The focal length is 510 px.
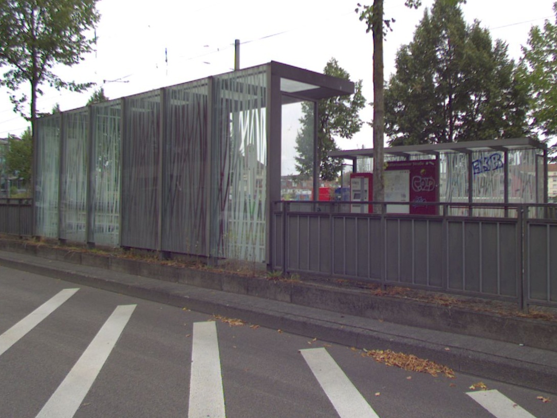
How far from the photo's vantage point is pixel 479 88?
26925 millimetres

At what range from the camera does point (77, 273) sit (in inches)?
345

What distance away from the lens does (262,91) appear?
316 inches

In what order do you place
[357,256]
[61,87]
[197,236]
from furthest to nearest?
[61,87]
[197,236]
[357,256]

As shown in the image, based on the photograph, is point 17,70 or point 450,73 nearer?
point 17,70

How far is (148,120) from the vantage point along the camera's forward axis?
8622 millimetres

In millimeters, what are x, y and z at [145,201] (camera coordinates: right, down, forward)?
(-2217, -130, 8635)

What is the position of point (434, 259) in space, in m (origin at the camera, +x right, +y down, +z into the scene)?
(1.53, 0.48, 4.98)

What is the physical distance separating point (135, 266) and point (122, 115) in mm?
3416

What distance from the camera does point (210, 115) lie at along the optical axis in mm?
7279

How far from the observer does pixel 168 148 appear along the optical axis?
8.12 m

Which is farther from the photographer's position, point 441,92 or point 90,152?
point 441,92

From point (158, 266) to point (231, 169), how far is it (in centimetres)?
191

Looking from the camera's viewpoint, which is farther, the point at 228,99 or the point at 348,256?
the point at 228,99

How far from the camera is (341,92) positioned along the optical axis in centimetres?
794

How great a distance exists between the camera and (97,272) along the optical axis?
8.83 meters

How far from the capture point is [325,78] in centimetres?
729

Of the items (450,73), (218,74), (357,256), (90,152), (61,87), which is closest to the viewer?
(357,256)

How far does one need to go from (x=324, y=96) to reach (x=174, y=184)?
2742 millimetres

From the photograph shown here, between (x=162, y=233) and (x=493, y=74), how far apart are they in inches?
928

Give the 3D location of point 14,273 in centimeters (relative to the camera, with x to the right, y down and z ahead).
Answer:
(-497, 117, 991)

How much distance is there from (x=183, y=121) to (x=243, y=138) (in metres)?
1.52

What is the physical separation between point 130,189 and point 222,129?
8.24 feet
